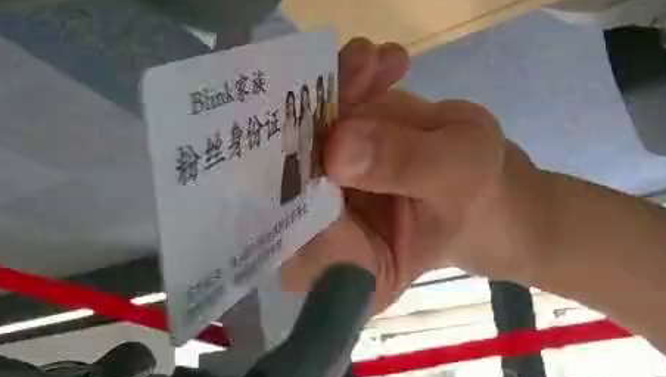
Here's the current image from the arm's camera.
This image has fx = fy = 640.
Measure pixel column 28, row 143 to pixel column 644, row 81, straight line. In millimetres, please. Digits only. 1940
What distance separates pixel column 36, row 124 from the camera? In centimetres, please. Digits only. 203.9
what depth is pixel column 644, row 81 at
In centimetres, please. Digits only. 83.0
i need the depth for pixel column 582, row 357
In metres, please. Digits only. 3.373
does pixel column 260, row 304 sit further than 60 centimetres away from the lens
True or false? true
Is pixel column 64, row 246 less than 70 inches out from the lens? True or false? false
